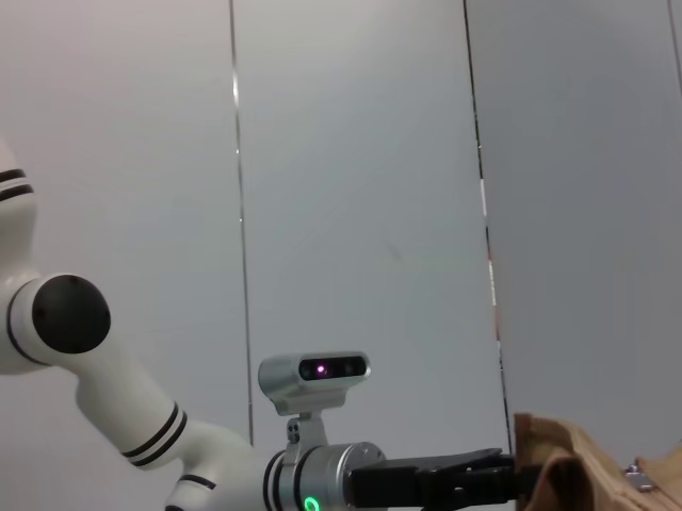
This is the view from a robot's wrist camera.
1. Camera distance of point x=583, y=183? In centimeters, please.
About 86 centimeters
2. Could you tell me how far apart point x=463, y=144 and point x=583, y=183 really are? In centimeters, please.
About 28 centimeters
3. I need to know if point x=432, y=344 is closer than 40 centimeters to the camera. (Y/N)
N
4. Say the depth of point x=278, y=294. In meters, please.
About 0.96 meters
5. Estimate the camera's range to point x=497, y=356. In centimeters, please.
About 106 centimeters
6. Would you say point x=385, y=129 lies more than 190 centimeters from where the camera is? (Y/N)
N
